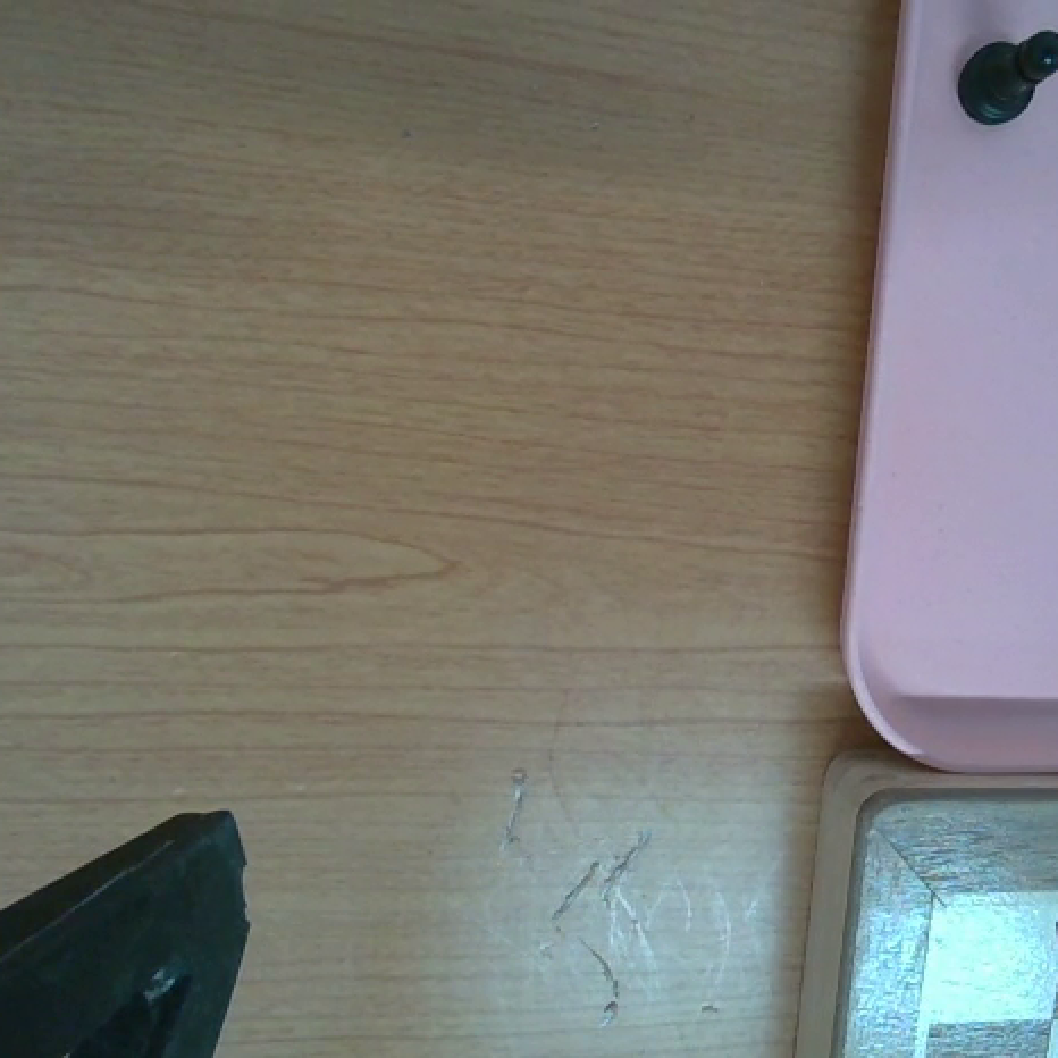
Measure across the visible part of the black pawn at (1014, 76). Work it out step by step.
Actual size ≈ 1.4 cm
Edges: (986, 47), (1032, 94)
Apparent size = √((1032 - 986)² + (94 - 47)²) = 66 px
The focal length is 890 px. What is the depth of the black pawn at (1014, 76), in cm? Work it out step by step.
Distance from the camera = focal length × actual size / apparent size = 890 × 1.4 / 66 = 18.9 cm
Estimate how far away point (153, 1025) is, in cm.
8.1
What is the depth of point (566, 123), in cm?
18.1
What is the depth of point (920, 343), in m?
0.20
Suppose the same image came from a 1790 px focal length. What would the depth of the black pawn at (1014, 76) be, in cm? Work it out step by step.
Distance from the camera = focal length × actual size / apparent size = 1790 × 1.4 / 66 = 38.0 cm
